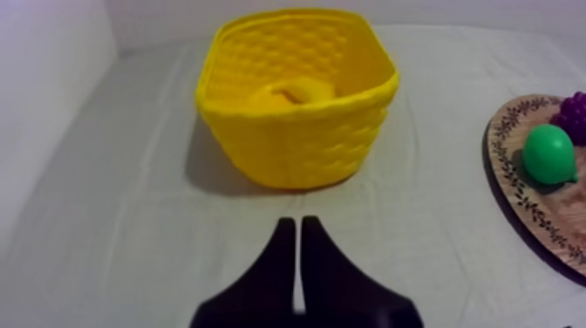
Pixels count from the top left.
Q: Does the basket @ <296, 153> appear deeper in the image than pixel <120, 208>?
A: No.
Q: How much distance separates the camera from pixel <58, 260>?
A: 32.6 centimetres.
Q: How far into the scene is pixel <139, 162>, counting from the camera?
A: 43.5 centimetres.
